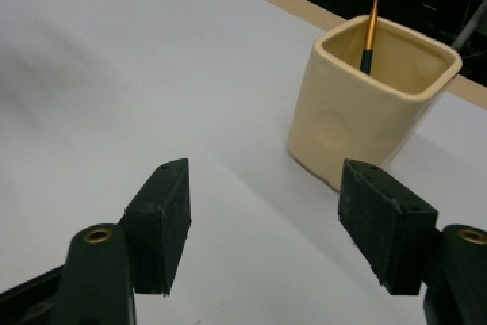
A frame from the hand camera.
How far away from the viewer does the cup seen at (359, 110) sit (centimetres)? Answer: 19.0 centimetres
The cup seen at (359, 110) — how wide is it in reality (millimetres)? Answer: 83 millimetres
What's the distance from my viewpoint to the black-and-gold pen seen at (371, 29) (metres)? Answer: 0.224 metres
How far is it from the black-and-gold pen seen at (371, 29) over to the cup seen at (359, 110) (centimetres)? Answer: 8.0 centimetres
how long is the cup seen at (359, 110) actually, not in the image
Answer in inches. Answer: 5.1 inches
